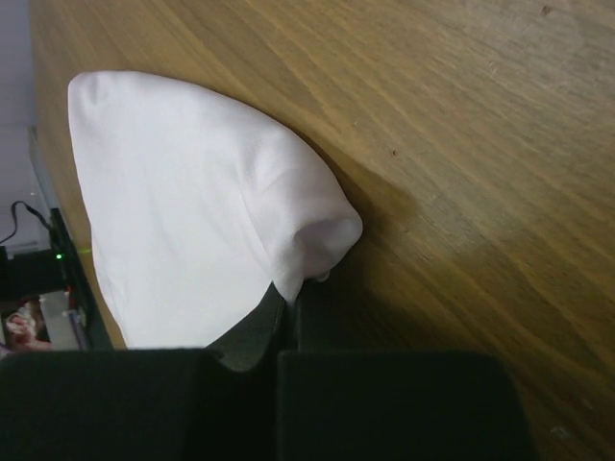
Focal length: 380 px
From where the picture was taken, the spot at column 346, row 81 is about 12.2 centimeters away.
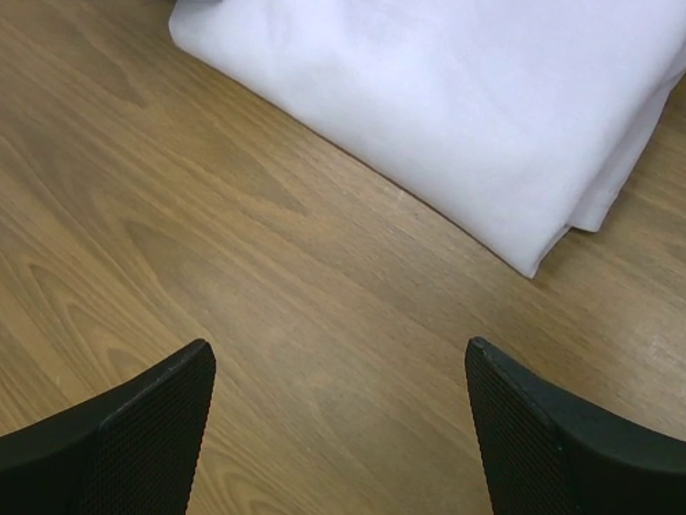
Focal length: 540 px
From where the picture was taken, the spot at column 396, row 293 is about 25.4 centimeters away.
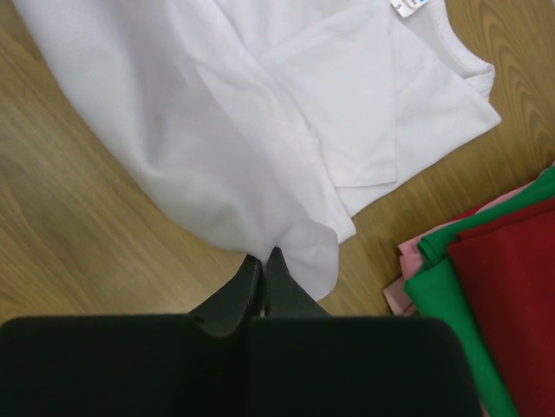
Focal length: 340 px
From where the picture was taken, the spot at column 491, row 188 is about 31.2 centimeters away.
